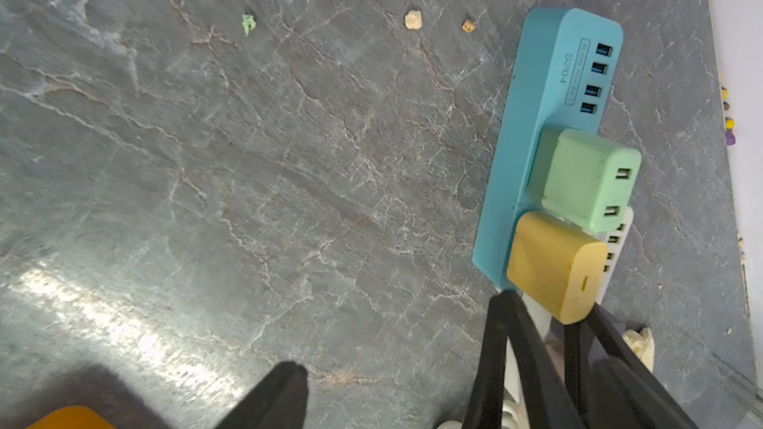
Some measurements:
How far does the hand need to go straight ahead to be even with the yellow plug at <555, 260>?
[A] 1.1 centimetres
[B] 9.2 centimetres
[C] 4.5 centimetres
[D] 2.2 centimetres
B
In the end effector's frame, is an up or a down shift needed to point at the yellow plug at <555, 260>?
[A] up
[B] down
B
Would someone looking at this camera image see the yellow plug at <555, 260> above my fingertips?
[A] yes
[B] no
A
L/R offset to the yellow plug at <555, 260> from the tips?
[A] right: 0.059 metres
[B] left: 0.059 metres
A
